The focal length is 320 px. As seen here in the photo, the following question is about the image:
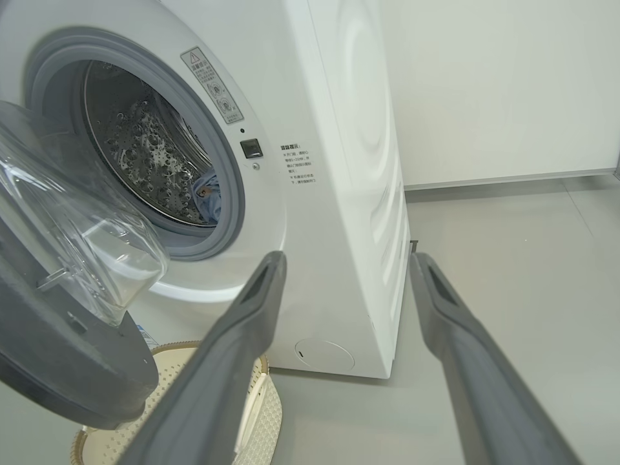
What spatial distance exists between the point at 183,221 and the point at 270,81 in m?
0.369

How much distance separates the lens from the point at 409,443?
1.560 feet

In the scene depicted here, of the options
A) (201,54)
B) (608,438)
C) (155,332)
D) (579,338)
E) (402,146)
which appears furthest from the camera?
(402,146)

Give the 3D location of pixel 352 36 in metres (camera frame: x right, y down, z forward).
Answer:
(0.055, -0.259, 0.411)

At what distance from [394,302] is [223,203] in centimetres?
37.6

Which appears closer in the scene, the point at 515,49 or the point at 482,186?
the point at 515,49

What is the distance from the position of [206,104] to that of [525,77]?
0.753 metres

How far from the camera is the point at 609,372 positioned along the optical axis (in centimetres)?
46.1

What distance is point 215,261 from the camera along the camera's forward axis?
504mm

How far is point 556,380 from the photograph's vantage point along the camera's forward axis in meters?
0.479

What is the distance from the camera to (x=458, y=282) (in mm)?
702

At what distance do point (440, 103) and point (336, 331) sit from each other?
2.094ft

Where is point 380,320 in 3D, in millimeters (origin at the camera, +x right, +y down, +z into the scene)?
(109, 137, 494)

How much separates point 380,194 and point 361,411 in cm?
37.1

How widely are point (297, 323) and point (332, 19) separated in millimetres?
415

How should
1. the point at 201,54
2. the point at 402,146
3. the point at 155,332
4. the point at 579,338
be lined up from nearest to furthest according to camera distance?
1. the point at 201,54
2. the point at 579,338
3. the point at 155,332
4. the point at 402,146

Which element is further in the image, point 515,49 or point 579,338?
point 515,49

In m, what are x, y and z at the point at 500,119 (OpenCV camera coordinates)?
(0.484, -0.290, 0.770)

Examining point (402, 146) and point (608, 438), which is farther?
point (402, 146)

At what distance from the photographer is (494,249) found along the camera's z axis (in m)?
0.756

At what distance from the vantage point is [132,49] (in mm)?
329

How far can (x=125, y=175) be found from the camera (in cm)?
58.1

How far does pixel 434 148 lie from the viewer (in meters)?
0.855
